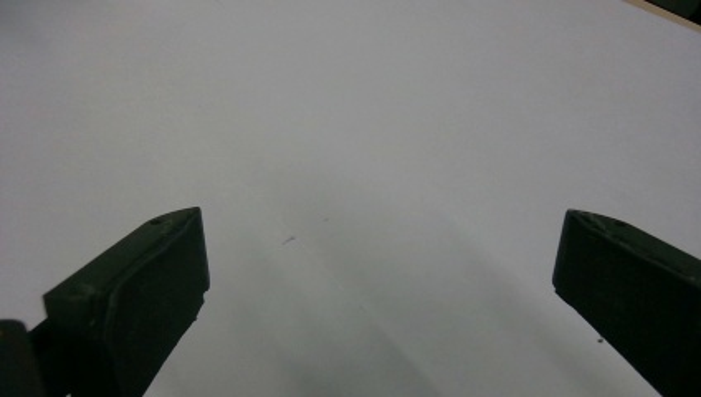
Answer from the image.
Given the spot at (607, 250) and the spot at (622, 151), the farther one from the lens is the spot at (622, 151).
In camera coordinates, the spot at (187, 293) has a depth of 7.7 cm.
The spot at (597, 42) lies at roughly 28.7 cm from the camera.
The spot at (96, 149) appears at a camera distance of 17.5 cm.
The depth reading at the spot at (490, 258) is 16.4 cm.
